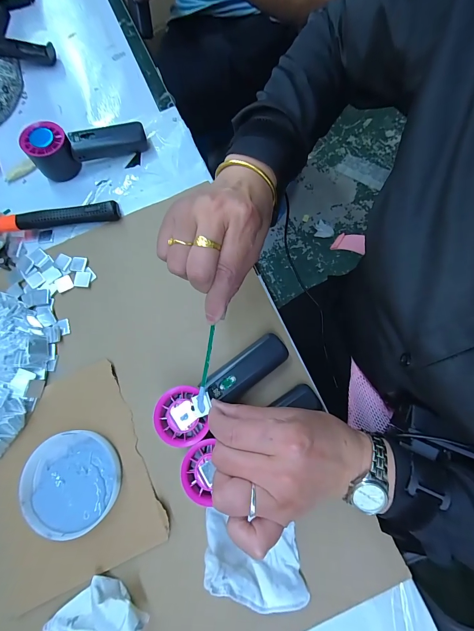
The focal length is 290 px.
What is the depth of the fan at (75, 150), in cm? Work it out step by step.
Edges: (20, 146), (148, 146)
Real span: about 17.9 cm
Span in pixels = 148 - 20 = 128 px
Distance from the camera = focal length * real span / span in pixels = 290 * 17.9 / 128 = 40.6 cm
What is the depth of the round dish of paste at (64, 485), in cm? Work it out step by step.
Edges: (69, 431), (69, 540)
Real span: about 11.8 cm
Span in pixels = 540 - 431 = 109 px
Distance from the camera = focal length * real span / span in pixels = 290 * 11.8 / 109 = 31.4 cm
